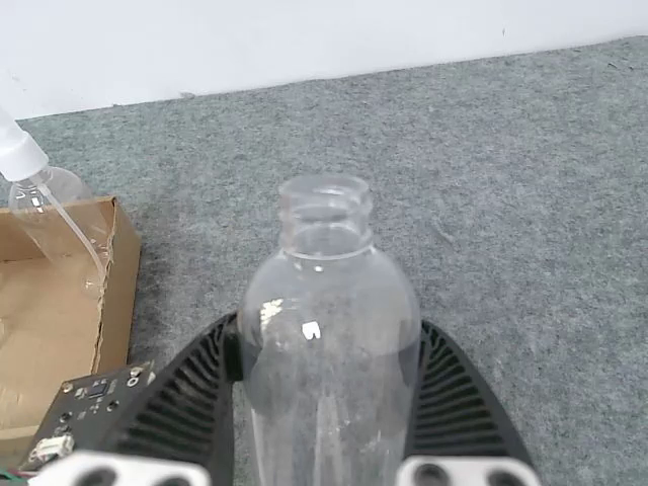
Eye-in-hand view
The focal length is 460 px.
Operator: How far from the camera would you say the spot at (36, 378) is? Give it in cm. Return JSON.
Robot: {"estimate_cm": 35.9}
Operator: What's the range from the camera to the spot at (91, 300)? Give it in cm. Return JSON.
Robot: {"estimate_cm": 40.2}
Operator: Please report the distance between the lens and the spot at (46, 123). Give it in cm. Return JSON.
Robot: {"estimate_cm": 55.9}
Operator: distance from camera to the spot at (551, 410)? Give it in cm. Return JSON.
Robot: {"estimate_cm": 32.8}
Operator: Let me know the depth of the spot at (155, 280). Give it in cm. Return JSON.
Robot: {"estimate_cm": 41.5}
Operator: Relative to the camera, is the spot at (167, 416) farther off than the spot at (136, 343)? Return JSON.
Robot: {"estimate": false}
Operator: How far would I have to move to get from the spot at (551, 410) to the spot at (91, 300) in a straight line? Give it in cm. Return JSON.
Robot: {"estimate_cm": 38.1}
